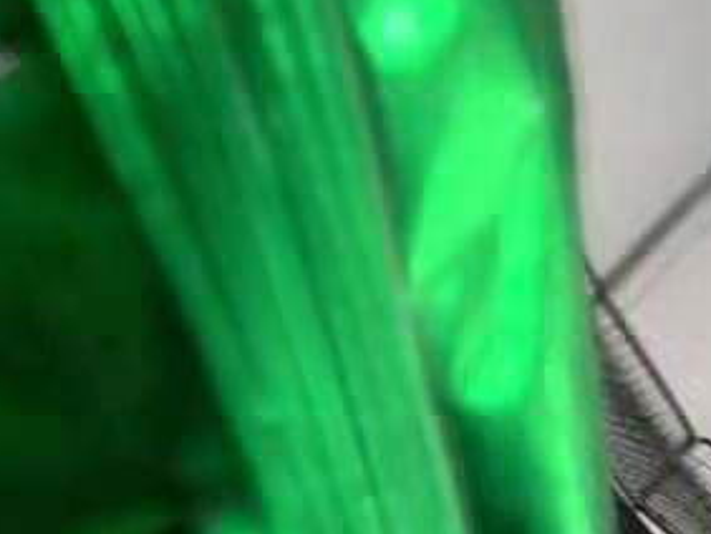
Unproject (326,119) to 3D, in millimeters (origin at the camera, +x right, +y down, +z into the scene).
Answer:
(-1, -7, 51)

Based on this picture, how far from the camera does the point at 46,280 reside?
88 millimetres

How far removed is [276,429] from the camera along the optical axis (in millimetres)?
53

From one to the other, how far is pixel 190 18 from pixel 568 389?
2.9 cm

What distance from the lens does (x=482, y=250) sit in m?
0.057

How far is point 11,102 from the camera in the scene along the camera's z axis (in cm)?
7.9

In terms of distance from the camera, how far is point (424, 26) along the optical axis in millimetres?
55

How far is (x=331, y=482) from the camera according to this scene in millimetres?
53

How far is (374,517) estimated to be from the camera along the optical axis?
53mm

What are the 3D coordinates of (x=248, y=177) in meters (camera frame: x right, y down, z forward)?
(-0.005, -0.004, 0.051)

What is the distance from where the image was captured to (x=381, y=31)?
53mm

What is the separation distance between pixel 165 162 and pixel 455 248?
0.016m

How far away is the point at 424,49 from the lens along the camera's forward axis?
0.055 m

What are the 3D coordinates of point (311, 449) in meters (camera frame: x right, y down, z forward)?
(-0.002, 0.010, 0.053)
